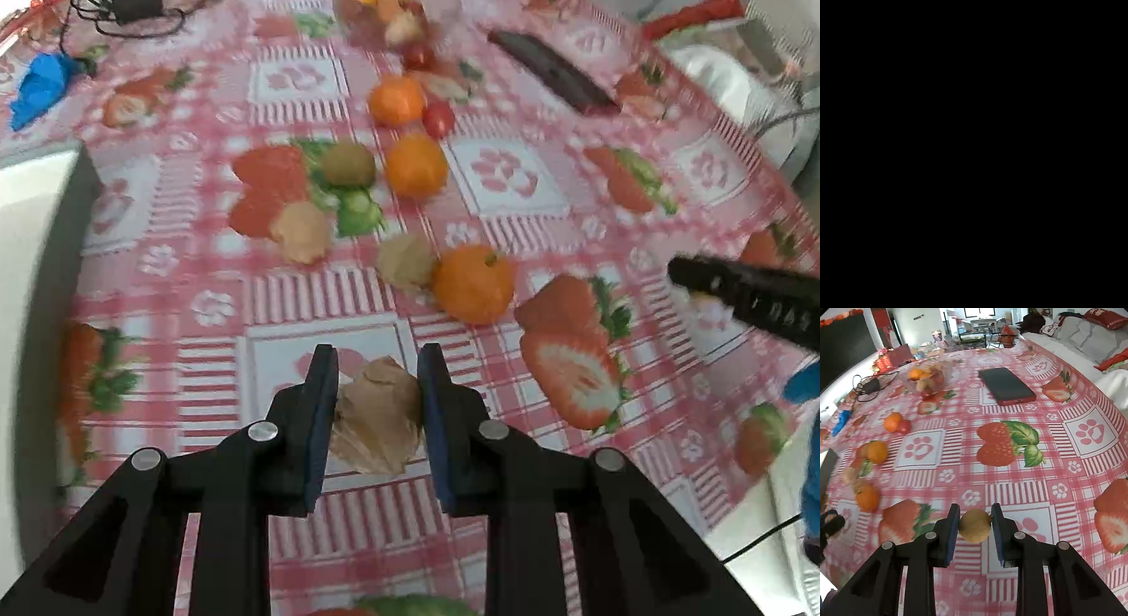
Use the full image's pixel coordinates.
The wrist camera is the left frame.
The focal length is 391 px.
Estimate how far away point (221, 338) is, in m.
0.157
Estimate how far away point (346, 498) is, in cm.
12.5
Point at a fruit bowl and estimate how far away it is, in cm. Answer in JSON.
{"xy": [385, 10], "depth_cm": 31.5}
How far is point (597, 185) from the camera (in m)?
0.249
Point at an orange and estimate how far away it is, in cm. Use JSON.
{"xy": [473, 282], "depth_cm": 15.7}
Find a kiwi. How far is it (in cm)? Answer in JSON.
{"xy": [348, 164], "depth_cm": 20.4}
